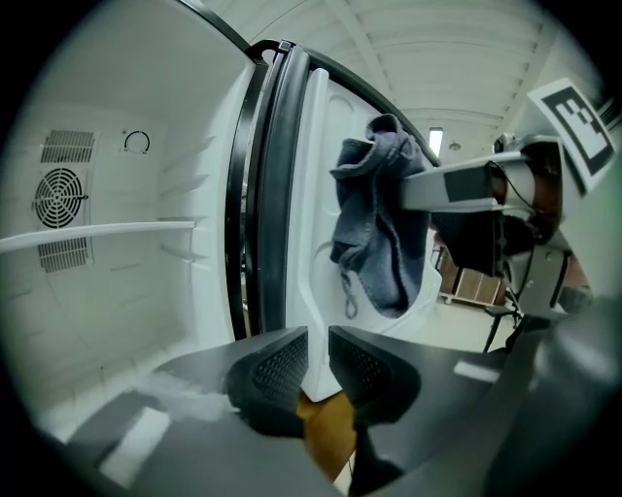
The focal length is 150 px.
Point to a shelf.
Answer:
(98,233)

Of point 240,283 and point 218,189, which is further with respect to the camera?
point 240,283

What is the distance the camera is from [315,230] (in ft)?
0.486

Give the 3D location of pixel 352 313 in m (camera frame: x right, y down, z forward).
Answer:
(0.053, 0.092, 0.210)

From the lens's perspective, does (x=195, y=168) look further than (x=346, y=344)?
Yes

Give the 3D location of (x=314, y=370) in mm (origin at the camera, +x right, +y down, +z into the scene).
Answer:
(-3, 113, 118)

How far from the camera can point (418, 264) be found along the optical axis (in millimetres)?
126

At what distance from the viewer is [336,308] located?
0.191 m

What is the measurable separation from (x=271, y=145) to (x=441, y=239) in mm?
183

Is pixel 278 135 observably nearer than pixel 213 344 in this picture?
Yes

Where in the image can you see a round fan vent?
(60, 197)

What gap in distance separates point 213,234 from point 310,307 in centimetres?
11.2

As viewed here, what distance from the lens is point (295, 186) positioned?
115 millimetres

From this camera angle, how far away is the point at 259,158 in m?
0.101

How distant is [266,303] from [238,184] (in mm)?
117

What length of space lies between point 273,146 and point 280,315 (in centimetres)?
15.2

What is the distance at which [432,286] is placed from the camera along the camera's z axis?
292 millimetres

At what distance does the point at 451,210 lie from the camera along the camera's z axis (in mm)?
91

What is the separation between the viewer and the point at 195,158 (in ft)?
0.376

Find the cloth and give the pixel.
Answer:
(374, 224)
